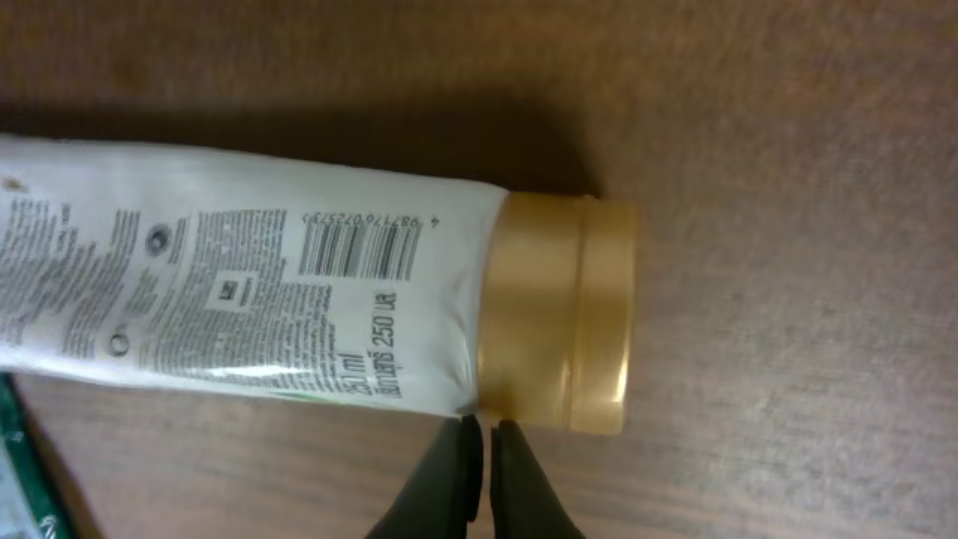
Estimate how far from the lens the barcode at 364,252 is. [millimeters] 106 millimeters.
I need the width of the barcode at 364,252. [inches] 0.5 inches.
